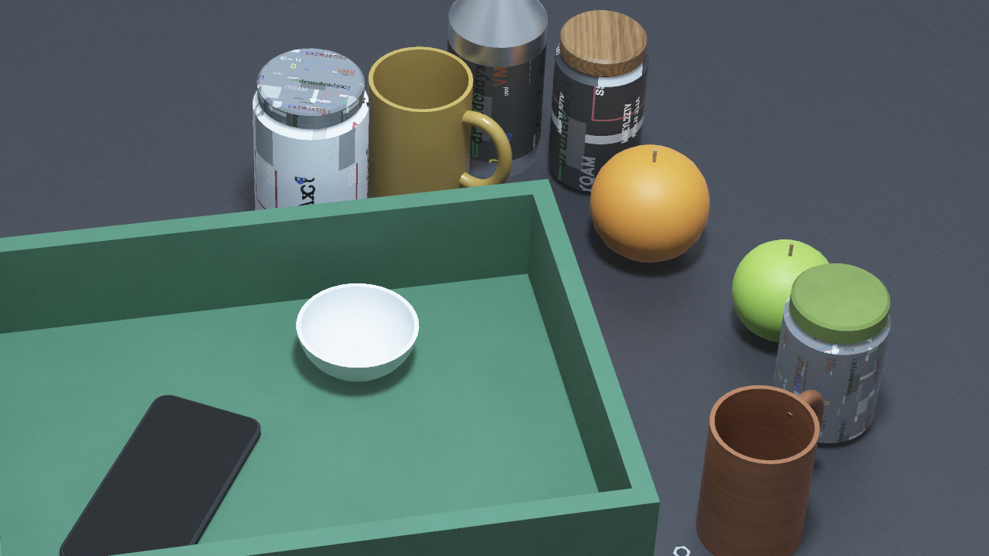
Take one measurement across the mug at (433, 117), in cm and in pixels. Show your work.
Actual span: about 10.0 cm
Edges: (426, 47), (441, 189)
Apparent span = sqrt((441 - 426)^2 + (189 - 47)^2) = 143 px
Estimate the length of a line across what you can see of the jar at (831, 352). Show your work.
Actual span: about 6.7 cm
Edges: (779, 343), (883, 362)
Apparent span = sqrt((883 - 779)^2 + (362 - 343)^2) = 106 px
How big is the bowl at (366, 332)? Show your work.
Actual span: about 7.8 cm
Edges: (297, 332), (417, 332)
Apparent span = 417 - 297 = 120 px
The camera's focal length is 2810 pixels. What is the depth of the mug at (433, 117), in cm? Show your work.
Depth = focal length * actual span / apparent span = 2810 * 10.0 / 143 = 196.5 cm
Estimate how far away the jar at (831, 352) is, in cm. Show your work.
Depth = focal length * actual span / apparent span = 2810 * 6.7 / 106 = 177.6 cm
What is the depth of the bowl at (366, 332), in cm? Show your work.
Depth = focal length * actual span / apparent span = 2810 * 7.8 / 120 = 182.7 cm
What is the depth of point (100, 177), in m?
1.98
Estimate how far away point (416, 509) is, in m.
1.76
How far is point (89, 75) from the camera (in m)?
2.07
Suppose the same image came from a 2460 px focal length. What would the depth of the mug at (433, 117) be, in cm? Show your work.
Depth = focal length * actual span / apparent span = 2460 * 10.0 / 143 = 172.0 cm
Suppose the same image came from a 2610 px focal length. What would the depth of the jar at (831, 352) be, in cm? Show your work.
Depth = focal length * actual span / apparent span = 2610 * 6.7 / 106 = 165.0 cm
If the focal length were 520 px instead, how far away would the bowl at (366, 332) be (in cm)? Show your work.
Depth = focal length * actual span / apparent span = 520 * 7.8 / 120 = 33.8 cm
